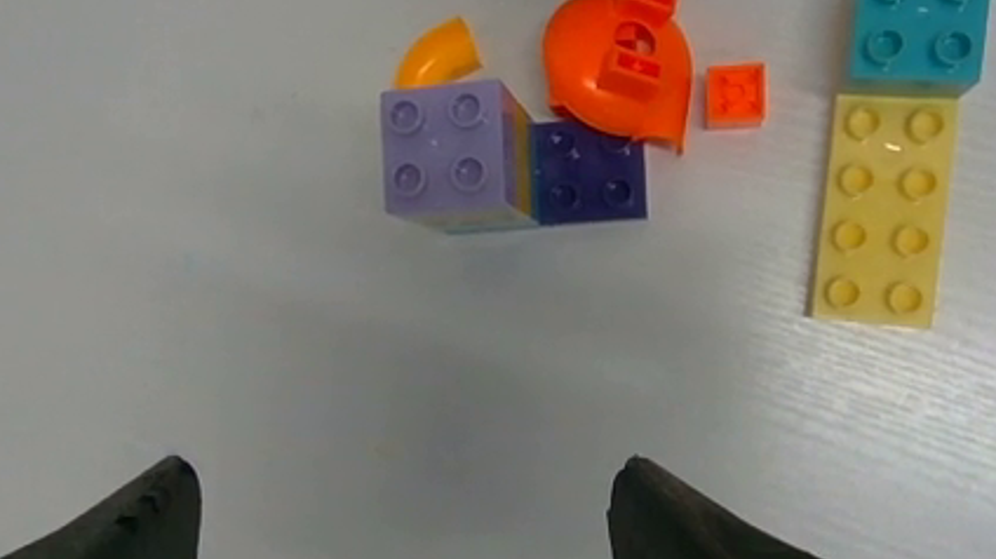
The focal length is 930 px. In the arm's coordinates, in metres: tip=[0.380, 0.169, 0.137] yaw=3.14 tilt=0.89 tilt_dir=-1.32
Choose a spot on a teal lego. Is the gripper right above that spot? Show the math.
Teal lego: pixel (917, 41)
Where the gripper would land: (546, 413)
Offset right in the picture ≈ 0.102 m
Offset up in the picture ≈ 0.098 m
Picture right, in the arm's axes = (cos(yaw), sin(yaw)) = (cos(3.14), sin(3.14)) = (-1.000, 0.002)
Picture up, in the arm's axes = (-sin(yaw), cos(yaw)) = (-0.002, -1.000)
Move = offset right · picture right + offset up · picture up = 0.102 · (-1.000, 0.002) + 0.098 · (-0.002, -1.000) = (-0.102, -0.098) m
Goal = tip + move = (0.380, 0.169) + (-0.102, -0.098) = (0.278, 0.071) m
Length of the move = √((-0.102)² + (-0.098)²) = 0.141 m
Lined up (within 0.02 m)? 0.141 ≥ 0.02, so no
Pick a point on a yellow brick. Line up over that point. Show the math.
Yellow brick: pixel (891, 142)
Where the gripper would land: (546, 413)
Offset right in the picture ≈ 0.099 m
Offset up in the picture ≈ 0.077 m
Picture right, in the arm's axes = (cos(yaw), sin(yaw)) = (cos(3.14), sin(3.14)) = (-1.000, 0.002)
Picture up, in the arm's axes = (-sin(yaw), cos(yaw)) = (-0.002, -1.000)
Move = offset right · picture right + offset up · picture up = 0.099 · (-1.000, 0.002) + 0.077 · (-0.002, -1.000) = (-0.099, -0.077) m
Goal = tip + move = (0.380, 0.169) + (-0.099, -0.077) = (0.281, 0.092) m
Length of the move = √((-0.099)² + (-0.077)²) = 0.125 m
Already lined up (within 0.02 m)? 0.125 ≥ 0.02, so no
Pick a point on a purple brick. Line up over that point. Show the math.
Purple brick: pixel (588, 174)
Where the gripper would land: (546, 413)
Offset right in the picture ≈ 0.015 m
Offset up in the picture ≈ 0.072 m
Picture right, in the arm's axes = (cos(yaw), sin(yaw)) = (cos(3.14), sin(3.14)) = (-1.000, 0.002)
Picture up, in the arm's axes = (-sin(yaw), cos(yaw)) = (-0.002, -1.000)
Move = offset right · picture right + offset up · picture up = 0.015 · (-1.000, 0.002) + 0.072 · (-0.002, -1.000) = (-0.015, -0.072) m
Goal = tip + move = (0.380, 0.169) + (-0.015, -0.072) = (0.365, 0.097) m
Length of the move = √((-0.015)² + (-0.072)²) = 0.074 m
Already lined up (within 0.02 m)? 0.074 ≥ 0.02, so no
